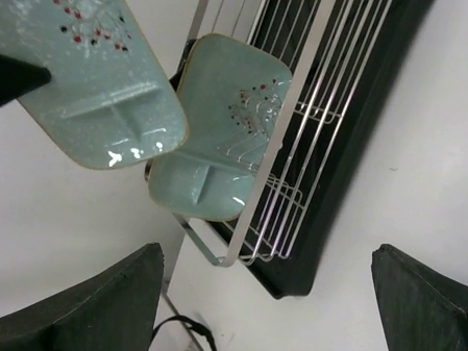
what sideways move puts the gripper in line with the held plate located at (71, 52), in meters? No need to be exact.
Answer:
0.17 left
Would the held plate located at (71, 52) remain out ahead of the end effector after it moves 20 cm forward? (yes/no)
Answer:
Yes
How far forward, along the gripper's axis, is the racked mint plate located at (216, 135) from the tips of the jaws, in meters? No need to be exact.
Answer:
0.28
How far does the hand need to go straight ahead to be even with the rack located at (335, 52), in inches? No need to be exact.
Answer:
14
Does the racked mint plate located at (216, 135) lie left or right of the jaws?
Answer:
left
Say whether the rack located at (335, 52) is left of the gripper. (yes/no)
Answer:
No
